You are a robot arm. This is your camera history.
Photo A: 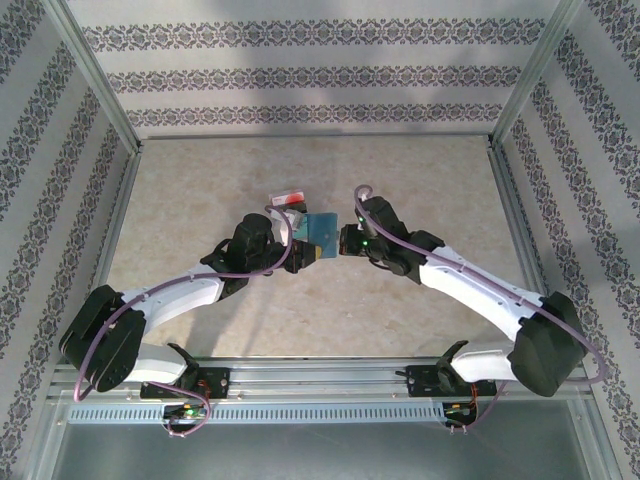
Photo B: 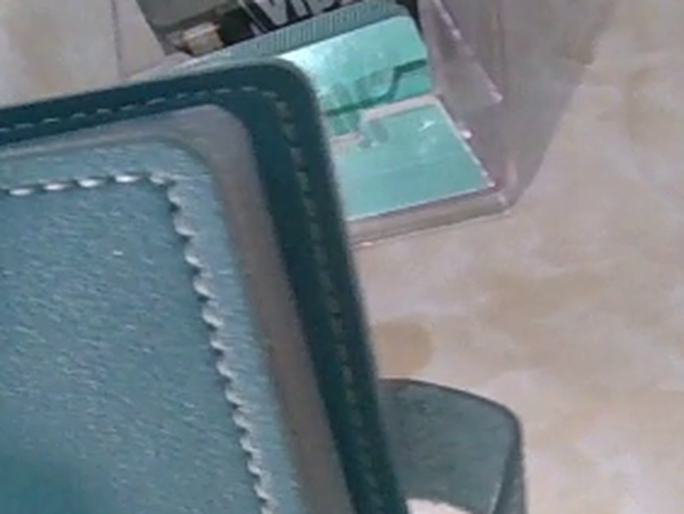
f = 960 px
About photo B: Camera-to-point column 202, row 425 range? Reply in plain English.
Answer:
0.091m, roughly.
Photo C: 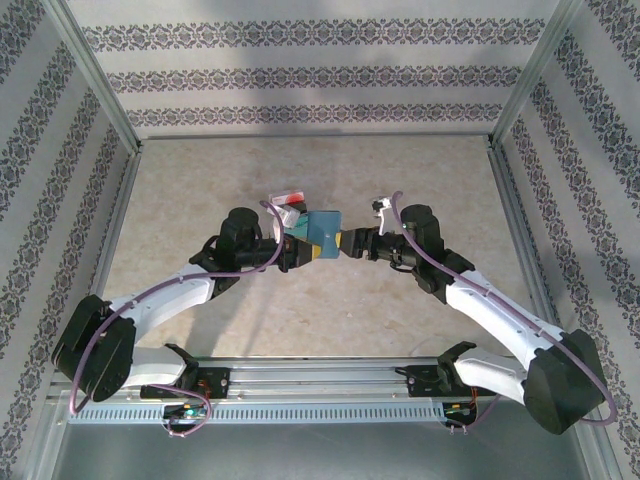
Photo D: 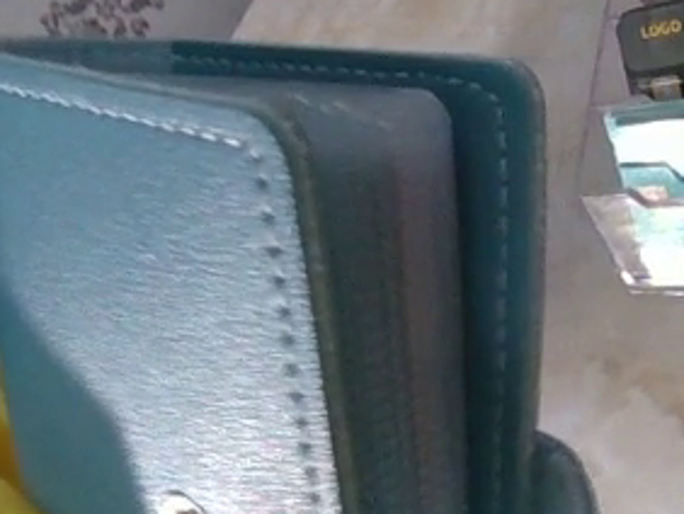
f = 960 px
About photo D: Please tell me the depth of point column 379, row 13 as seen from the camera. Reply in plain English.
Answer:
Point column 379, row 13 sits about 0.581m away.
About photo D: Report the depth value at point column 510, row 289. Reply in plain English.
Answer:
It's roughly 0.095m from the lens.
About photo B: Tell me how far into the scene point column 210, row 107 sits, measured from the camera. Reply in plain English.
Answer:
That's 0.098m.
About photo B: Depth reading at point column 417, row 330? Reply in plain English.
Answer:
Approximately 0.281m.
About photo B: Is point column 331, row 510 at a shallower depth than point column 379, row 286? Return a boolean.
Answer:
True
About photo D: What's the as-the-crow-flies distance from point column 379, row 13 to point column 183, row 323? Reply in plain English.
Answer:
Roughly 0.509m.
